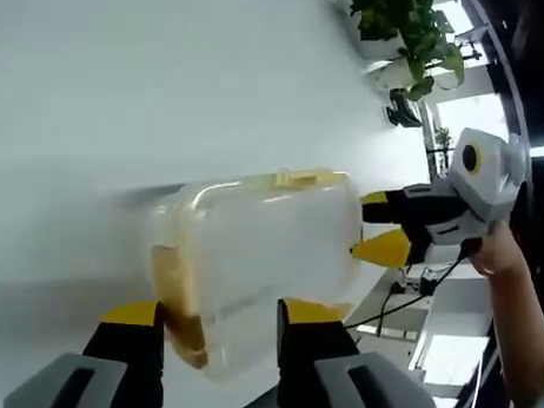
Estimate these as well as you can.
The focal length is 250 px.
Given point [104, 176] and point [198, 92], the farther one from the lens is point [198, 92].
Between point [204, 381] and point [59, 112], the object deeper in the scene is point [204, 381].
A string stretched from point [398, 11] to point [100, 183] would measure sixty-two centimetres.
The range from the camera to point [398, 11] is thirty-seven centimetres.
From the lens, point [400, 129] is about seventy centimetres away.
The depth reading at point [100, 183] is thirteen centimetres.
